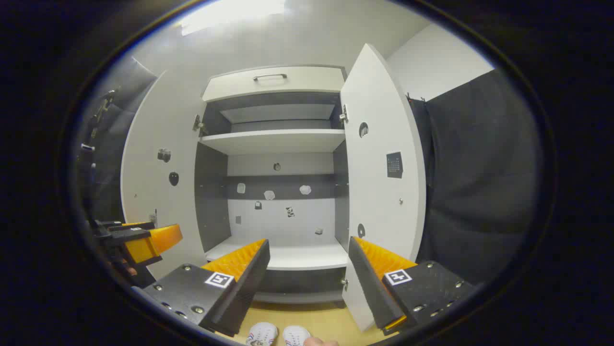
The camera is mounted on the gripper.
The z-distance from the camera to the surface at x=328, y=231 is 67.2 cm.
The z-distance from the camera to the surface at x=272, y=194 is 68.9 cm.
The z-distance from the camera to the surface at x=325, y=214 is 68.4 cm.
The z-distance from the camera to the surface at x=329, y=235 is 66.9 cm.
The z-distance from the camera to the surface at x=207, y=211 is 47.9 cm.
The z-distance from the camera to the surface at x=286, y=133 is 44.7 cm.
